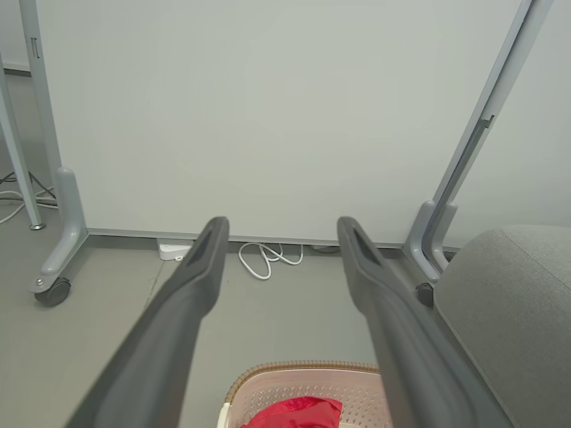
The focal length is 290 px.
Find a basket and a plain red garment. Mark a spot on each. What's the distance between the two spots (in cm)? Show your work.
Basket: at (273, 382), depth ≈ 43.7 cm
Plain red garment: at (305, 412), depth ≈ 38.9 cm
Difference in the image plane ≈ 4.9 cm
Depth difference = 43.7 − 38.9 = 4.8 cm
Distance = √(difference in the image plane² + depth difference²) = √(4.9² + 4.8²) = 6.9 cm
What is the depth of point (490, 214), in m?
0.911
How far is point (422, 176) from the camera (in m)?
0.799
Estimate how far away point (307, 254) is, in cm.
91.4
